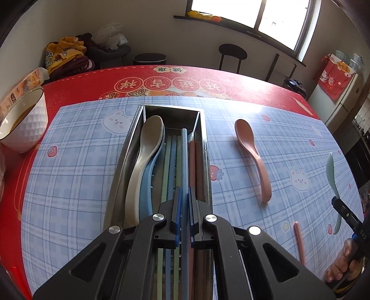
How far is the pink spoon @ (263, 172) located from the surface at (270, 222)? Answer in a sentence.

The pink spoon @ (263, 172) and the surface at (270, 222) are 7.5 centimeters apart.

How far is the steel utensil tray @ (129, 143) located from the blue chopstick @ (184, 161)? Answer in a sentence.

The steel utensil tray @ (129, 143) and the blue chopstick @ (184, 161) are 6.8 centimeters apart.

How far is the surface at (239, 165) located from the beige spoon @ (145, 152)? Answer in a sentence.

The surface at (239, 165) and the beige spoon @ (145, 152) are 13.8 centimeters apart.

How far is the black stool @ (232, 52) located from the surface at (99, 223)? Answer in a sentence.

The black stool @ (232, 52) and the surface at (99, 223) are 127.0 centimeters apart.

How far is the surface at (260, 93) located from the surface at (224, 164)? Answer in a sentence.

The surface at (260, 93) and the surface at (224, 164) are 33.4 centimeters apart.

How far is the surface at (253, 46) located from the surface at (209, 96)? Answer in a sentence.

The surface at (253, 46) and the surface at (209, 96) are 117.1 centimeters apart.

